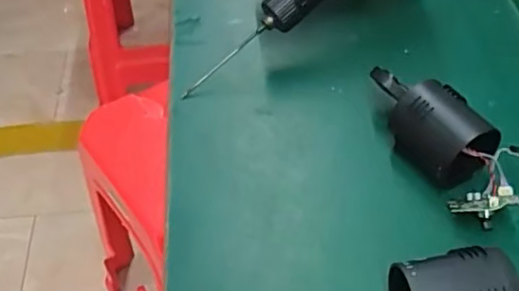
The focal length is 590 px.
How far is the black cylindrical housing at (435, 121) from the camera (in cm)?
46.3
